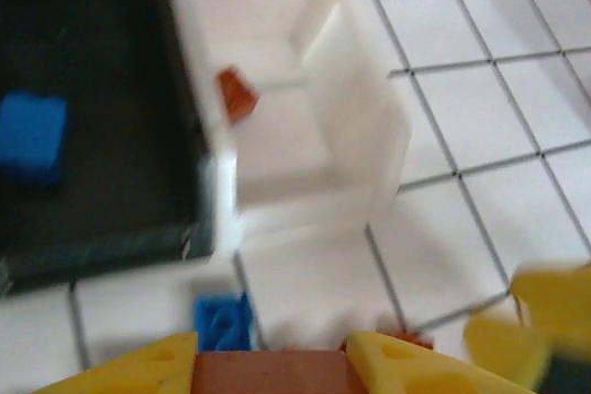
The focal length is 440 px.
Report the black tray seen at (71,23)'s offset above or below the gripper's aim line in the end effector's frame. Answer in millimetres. It's 47 millimetres up.
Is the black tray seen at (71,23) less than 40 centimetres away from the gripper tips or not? Yes
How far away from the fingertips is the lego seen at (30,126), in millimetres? It measures 209 millimetres.
